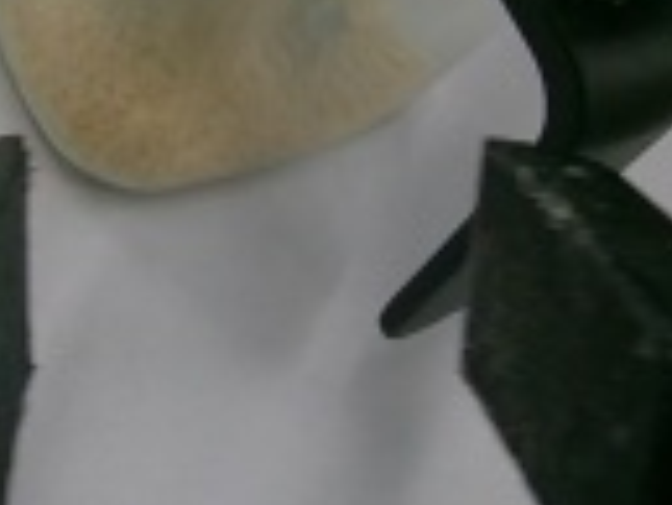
the spot at pixel column 393, row 18 z-depth ... 20.6 cm.
distance camera to the spot at pixel column 174, row 65 ... 17.9 cm.
farthest of the spot at pixel column 622, row 460 and the spot at pixel column 127, row 158 ... The spot at pixel column 127, row 158.
